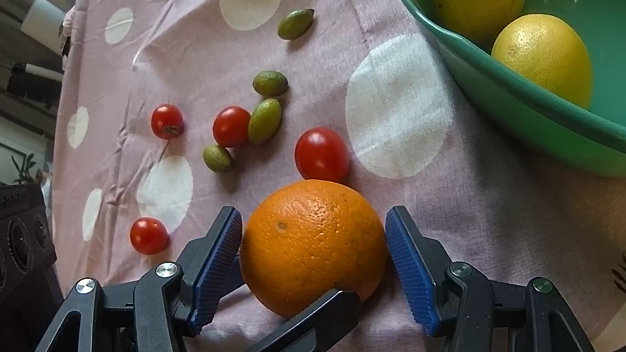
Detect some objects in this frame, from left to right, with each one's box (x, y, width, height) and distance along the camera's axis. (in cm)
- red cherry tomato: [129, 217, 40, 38], 19.2 cm
- red cherry tomato: [151, 104, 34, 36], 23.3 cm
- red cherry tomato: [212, 106, 39, 41], 19.1 cm
- red cherry tomato: [294, 127, 56, 56], 14.6 cm
- yellow lemon: [491, 13, 102, 95], 8.4 cm

